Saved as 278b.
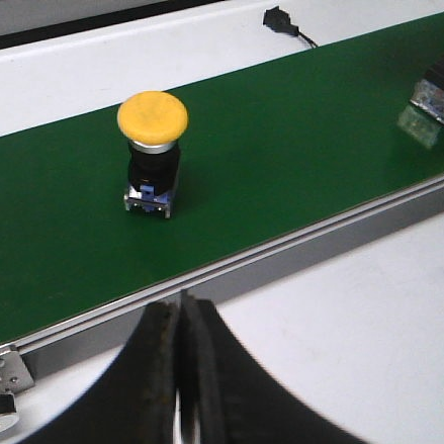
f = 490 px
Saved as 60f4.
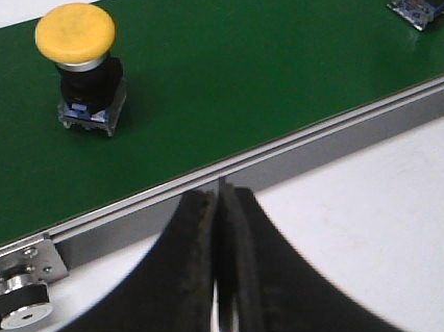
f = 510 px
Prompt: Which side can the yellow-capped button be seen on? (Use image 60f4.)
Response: Left

